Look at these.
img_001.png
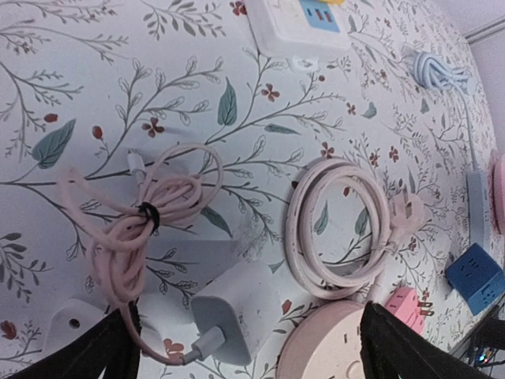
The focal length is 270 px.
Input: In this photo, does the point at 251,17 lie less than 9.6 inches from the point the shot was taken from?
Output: Yes.
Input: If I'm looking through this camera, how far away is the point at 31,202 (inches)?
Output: 4.4
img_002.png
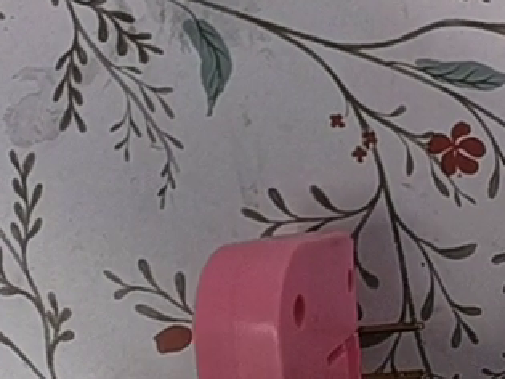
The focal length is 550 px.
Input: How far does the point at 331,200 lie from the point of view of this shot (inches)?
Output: 5.6
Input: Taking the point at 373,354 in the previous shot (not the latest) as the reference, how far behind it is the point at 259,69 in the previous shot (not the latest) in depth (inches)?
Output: 4.1
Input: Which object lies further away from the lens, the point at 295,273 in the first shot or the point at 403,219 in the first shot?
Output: point at 403,219 in the first shot
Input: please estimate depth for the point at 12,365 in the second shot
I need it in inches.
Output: 5.6
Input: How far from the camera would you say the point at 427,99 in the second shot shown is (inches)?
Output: 5.6
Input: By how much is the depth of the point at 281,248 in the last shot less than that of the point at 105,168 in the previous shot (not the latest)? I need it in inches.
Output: 1.5
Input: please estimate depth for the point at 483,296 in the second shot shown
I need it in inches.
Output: 5.4
